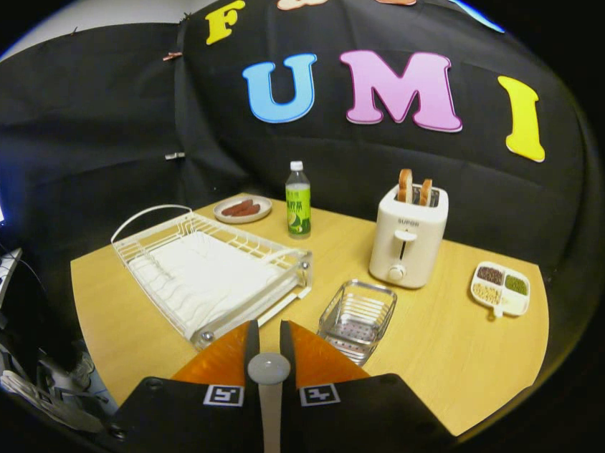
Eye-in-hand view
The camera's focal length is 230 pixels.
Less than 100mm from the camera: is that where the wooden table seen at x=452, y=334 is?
no
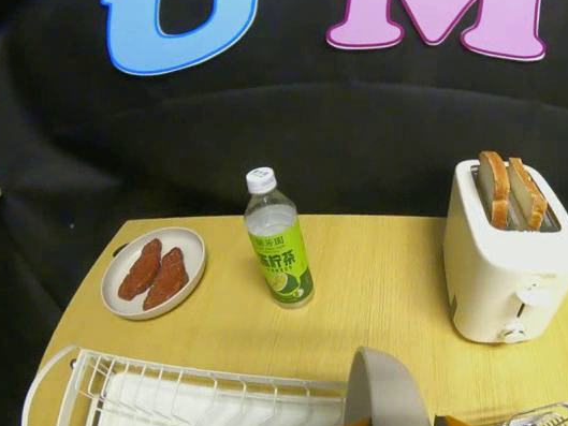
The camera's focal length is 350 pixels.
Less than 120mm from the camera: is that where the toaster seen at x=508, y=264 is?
no
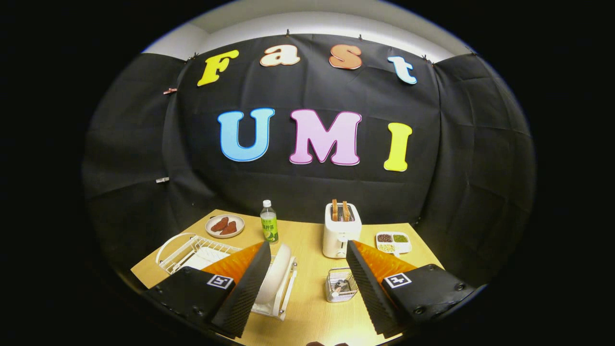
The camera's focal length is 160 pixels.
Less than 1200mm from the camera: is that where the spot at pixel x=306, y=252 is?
yes
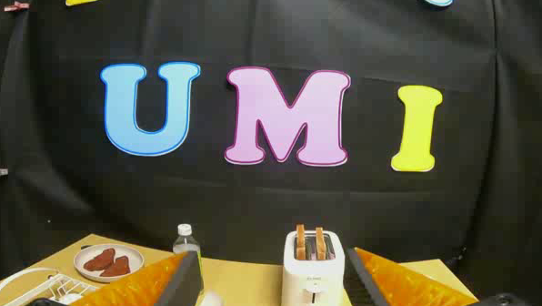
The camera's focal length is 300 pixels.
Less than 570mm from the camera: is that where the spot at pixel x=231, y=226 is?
no
